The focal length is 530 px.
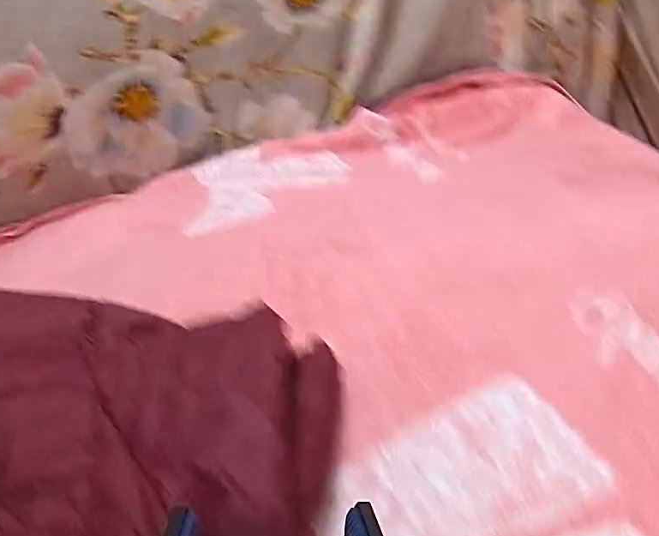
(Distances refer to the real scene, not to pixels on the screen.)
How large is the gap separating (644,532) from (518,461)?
7.1 centimetres

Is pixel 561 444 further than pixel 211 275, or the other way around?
pixel 211 275

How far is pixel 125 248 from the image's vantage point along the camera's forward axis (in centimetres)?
57.6

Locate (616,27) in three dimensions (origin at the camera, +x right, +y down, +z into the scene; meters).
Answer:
(0.466, -0.414, 0.709)

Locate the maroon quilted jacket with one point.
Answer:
(57, 518)

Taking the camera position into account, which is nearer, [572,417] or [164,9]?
[572,417]

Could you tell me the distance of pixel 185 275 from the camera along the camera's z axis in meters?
0.446

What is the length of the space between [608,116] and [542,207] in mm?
524

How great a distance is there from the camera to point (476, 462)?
0.229 m

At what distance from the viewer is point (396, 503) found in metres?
0.217

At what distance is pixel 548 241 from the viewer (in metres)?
0.360

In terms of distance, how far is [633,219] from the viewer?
1.239ft

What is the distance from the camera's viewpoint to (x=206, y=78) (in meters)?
0.788

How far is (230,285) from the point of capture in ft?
1.317

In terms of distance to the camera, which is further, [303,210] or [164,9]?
[164,9]

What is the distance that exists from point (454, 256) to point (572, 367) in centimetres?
12.4

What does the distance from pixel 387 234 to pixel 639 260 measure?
198mm

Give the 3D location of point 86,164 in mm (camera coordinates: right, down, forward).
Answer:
(-376, -181, 777)
